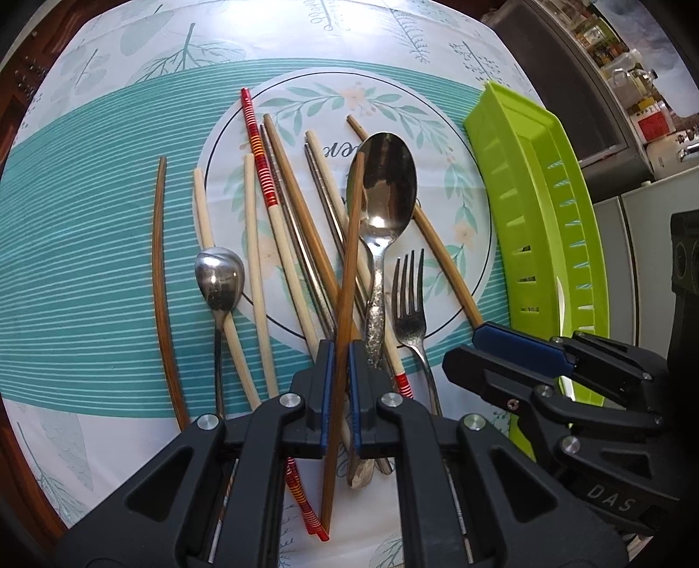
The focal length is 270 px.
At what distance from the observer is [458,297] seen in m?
0.161

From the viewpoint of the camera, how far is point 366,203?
0.140m

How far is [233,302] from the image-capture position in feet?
0.396

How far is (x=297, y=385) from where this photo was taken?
0.089m

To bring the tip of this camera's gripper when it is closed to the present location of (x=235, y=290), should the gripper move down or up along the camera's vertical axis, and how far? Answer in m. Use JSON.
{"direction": "up", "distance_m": 0.027}

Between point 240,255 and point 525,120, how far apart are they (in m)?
0.269

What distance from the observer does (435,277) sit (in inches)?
6.23

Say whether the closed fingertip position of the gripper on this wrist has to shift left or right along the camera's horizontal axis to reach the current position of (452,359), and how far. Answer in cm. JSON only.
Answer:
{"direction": "right", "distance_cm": 4.9}

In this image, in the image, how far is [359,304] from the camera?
0.468ft

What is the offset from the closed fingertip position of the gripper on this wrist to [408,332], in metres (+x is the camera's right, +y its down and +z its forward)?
(0.038, -0.002, 0.017)

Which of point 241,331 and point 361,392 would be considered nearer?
point 361,392

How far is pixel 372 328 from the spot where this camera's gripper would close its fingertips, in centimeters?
1.8

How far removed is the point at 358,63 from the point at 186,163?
0.505 ft

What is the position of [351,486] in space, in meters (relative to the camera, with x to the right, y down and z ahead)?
(0.005, 0.124, 0.122)

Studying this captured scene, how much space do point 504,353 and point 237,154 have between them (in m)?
0.185

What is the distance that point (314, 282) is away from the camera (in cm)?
13.6

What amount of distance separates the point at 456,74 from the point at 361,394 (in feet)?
0.953

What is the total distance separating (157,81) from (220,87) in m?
0.060

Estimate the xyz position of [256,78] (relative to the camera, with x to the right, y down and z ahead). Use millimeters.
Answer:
(-60, -137, 145)

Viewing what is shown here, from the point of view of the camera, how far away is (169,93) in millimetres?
127

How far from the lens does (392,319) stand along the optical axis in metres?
0.147

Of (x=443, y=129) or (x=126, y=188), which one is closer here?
(x=126, y=188)

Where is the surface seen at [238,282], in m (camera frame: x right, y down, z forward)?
(-0.050, 0.004, 0.124)

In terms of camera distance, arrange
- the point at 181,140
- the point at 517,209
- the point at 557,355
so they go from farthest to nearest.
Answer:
the point at 517,209
the point at 181,140
the point at 557,355

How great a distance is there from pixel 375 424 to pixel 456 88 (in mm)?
271

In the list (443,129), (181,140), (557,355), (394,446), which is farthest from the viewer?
(443,129)

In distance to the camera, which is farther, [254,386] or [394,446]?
[254,386]
